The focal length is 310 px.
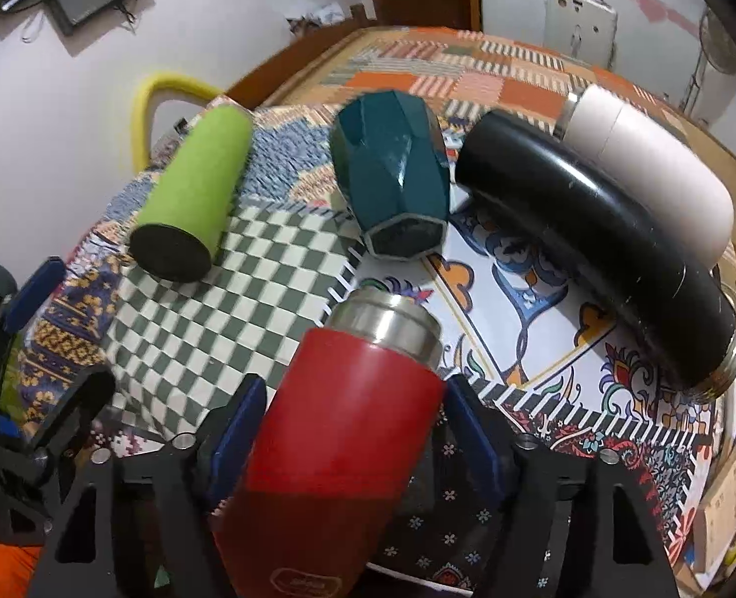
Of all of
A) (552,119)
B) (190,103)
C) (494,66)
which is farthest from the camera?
(190,103)

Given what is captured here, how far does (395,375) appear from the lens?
0.093 metres

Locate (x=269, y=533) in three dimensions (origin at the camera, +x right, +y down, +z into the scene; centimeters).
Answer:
(-3.1, 7.5, 7.4)

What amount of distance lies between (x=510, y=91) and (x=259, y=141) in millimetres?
642

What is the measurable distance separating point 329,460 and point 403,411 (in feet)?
0.090

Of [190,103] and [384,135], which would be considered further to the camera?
[190,103]

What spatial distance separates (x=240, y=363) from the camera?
0.166m

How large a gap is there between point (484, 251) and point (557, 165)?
69 millimetres

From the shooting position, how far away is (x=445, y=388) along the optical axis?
0.352ft

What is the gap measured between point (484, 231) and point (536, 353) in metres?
0.082

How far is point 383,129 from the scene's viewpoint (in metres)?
0.144

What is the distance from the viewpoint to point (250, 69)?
1.178 metres

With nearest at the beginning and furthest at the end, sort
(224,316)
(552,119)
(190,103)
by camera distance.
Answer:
(224,316), (552,119), (190,103)

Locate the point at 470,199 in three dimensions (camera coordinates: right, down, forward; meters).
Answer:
(0.070, -0.067, 0.194)

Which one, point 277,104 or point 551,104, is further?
point 277,104

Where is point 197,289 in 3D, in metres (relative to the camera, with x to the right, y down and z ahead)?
(-0.122, -0.007, 0.198)

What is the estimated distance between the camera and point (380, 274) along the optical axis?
0.179 m

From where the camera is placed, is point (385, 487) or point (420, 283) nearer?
point (385, 487)

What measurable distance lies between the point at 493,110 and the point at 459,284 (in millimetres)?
105

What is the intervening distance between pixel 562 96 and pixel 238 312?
0.871 metres

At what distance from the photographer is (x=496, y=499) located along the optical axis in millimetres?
61

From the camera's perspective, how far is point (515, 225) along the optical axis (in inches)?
6.43

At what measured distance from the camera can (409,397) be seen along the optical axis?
0.306 ft
